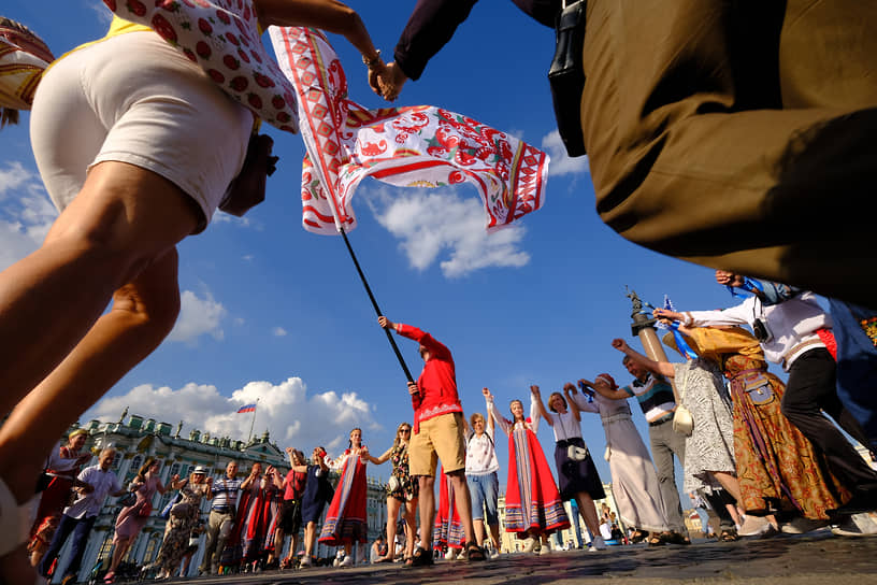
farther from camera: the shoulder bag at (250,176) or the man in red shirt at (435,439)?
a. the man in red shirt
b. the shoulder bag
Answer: a
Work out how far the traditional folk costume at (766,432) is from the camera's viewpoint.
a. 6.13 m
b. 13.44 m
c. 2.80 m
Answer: c
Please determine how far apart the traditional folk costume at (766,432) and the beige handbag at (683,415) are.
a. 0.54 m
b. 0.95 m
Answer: a
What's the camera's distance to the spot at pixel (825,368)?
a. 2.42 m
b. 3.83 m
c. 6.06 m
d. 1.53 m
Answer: a
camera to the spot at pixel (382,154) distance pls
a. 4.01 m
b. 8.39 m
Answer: a
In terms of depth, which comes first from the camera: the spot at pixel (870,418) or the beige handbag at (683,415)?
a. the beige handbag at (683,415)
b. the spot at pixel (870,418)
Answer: b
